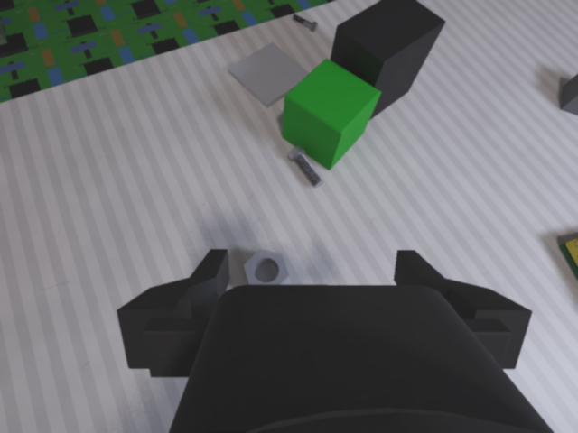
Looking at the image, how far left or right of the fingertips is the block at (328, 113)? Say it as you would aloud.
Right twenty-three millimetres.
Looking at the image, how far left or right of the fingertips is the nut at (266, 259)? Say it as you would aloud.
Left twenty-seven millimetres.
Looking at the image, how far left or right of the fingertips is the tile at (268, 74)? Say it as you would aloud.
Left thirty-one millimetres.
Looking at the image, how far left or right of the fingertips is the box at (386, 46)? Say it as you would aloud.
Right seventy-two millimetres.
